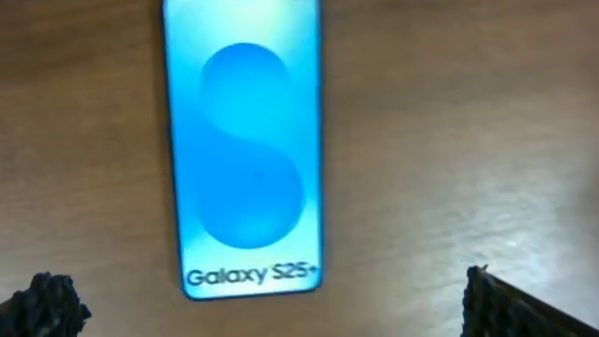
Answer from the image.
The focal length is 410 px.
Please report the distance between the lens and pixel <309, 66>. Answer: 20.0 cm.
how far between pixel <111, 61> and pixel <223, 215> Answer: 9.3 cm.
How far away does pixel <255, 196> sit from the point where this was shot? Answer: 20.8 cm.
